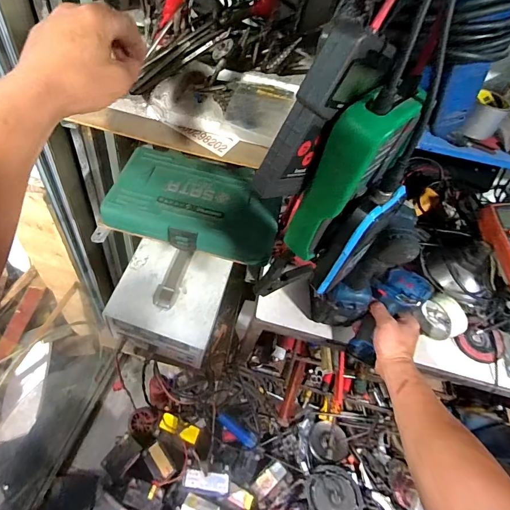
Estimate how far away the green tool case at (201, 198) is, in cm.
59.3
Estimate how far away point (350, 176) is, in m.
0.306
